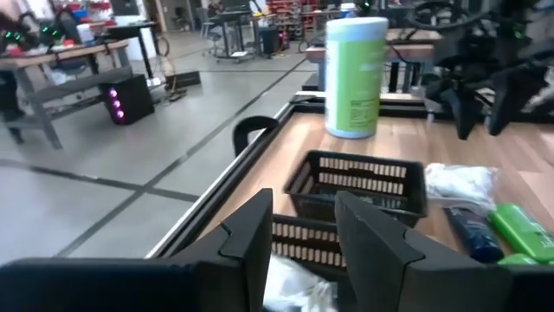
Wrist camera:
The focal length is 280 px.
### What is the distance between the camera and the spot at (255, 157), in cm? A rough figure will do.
52 cm

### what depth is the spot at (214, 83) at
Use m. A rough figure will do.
4.60 m

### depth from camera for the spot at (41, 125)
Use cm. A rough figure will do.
280 cm

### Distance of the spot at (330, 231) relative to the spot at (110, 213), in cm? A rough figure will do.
197 cm

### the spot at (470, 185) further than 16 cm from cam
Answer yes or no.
yes

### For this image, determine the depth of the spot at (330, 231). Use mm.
283 mm

